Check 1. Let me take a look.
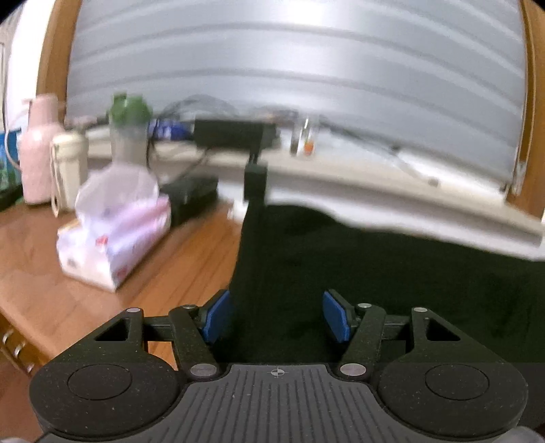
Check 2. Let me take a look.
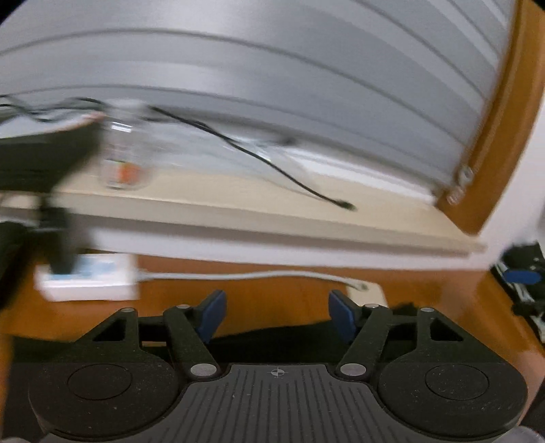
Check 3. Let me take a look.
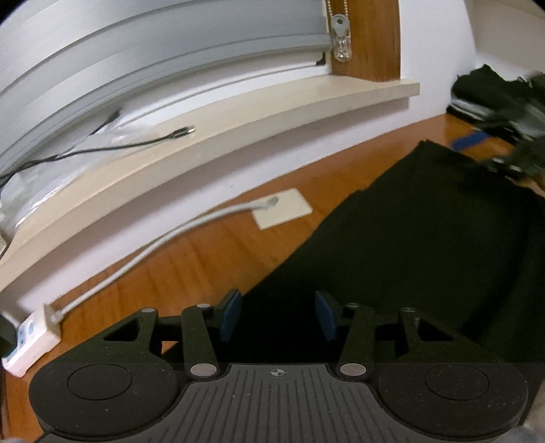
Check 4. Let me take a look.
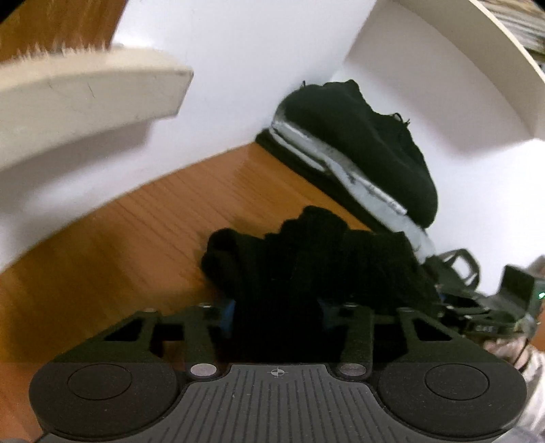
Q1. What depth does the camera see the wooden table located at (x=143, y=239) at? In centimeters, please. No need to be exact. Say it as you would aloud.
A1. Thirteen centimetres.

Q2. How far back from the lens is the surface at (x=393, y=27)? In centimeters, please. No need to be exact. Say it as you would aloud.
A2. Forty-one centimetres.

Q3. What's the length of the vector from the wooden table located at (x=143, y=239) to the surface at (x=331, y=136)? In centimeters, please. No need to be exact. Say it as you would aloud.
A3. Twenty-nine centimetres.

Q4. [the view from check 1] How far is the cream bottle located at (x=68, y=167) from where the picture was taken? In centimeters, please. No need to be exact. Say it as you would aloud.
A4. Thirty-five centimetres.

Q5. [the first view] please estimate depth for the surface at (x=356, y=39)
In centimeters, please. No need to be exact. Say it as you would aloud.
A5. Forty centimetres.

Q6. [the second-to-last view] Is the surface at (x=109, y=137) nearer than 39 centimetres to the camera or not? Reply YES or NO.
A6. YES.

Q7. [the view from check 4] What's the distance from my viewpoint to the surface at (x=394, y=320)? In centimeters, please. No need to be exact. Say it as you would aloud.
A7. Eight centimetres.

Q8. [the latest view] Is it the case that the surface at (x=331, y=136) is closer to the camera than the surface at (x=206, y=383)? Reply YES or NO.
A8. NO.

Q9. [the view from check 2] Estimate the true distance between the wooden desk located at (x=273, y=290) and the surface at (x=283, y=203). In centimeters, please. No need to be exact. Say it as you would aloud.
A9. Eleven centimetres.

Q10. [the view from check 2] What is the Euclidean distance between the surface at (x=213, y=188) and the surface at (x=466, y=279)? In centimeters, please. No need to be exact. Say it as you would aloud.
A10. Sixty-two centimetres.

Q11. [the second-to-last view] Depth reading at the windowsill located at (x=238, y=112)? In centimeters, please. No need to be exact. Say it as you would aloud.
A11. Twenty-seven centimetres.

